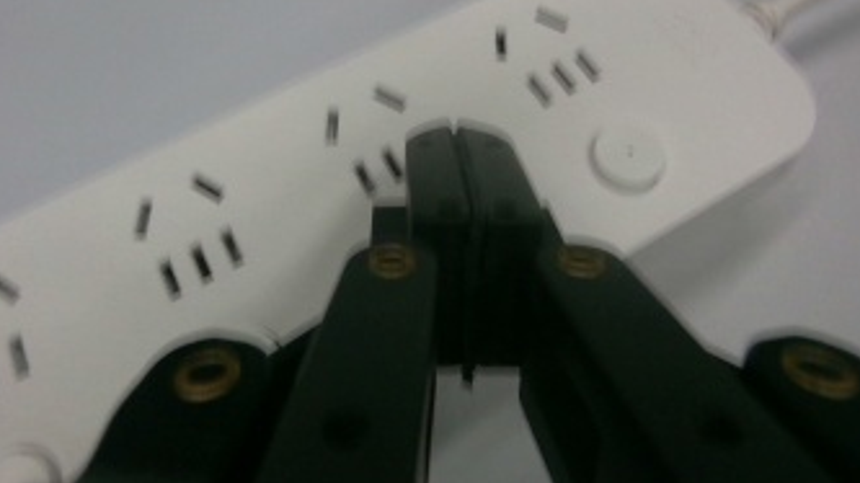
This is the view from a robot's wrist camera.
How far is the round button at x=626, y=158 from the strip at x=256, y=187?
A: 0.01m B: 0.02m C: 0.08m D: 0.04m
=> C
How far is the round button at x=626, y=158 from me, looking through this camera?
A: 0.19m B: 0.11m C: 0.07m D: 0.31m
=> B
